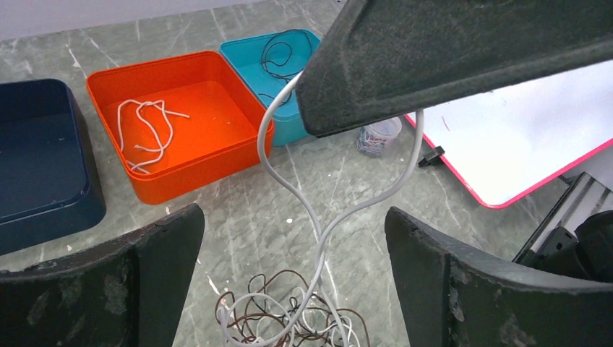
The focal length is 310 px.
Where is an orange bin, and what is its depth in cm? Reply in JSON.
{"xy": [192, 79], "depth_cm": 48.8}
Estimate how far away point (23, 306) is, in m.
0.055
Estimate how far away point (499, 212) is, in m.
0.486
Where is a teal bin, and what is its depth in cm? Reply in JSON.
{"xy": [269, 57], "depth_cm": 56.8}
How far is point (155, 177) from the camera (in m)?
0.335
